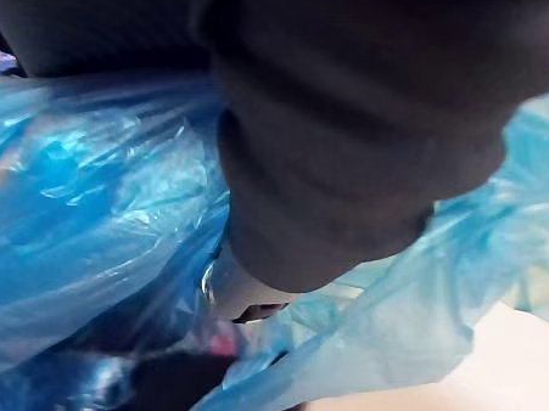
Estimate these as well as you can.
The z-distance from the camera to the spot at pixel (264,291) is 10.6 cm.
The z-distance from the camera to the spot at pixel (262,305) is 11.3 cm.
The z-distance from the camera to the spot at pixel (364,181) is 7.1 cm.
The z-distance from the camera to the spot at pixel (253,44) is 6.5 cm.
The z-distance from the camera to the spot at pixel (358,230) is 8.5 cm.
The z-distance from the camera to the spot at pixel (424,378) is 12.4 cm.
